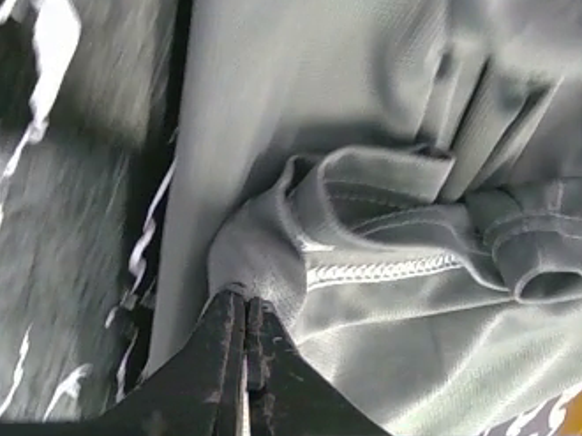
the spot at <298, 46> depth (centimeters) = 16
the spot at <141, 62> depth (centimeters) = 15
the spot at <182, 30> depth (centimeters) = 15
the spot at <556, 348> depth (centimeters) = 26
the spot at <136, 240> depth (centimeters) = 18
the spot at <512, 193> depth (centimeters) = 22
